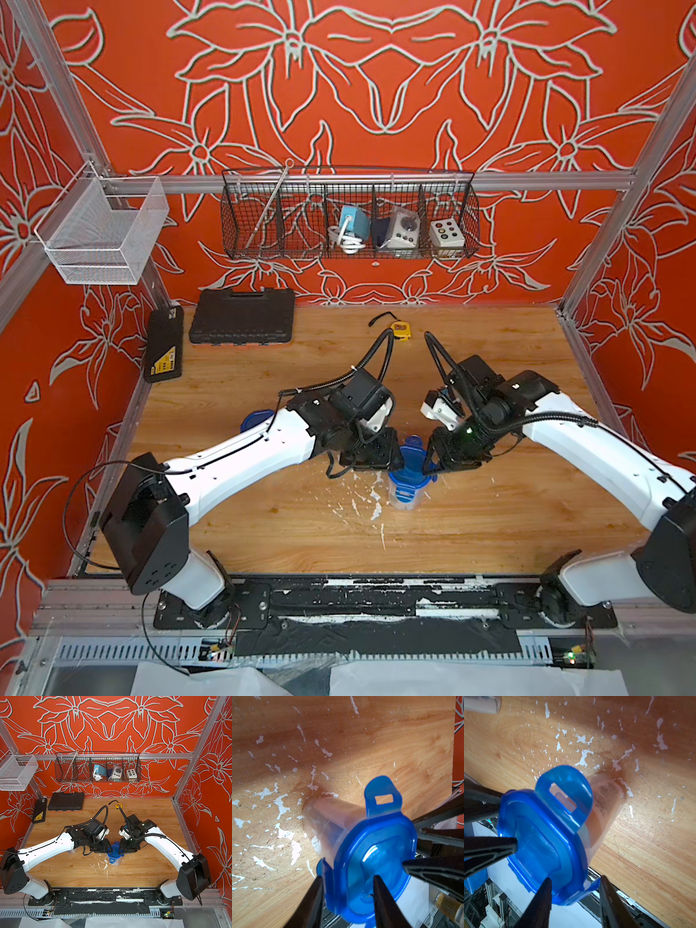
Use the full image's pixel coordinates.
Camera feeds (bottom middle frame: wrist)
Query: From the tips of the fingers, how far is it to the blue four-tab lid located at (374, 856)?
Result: around 0.026 m
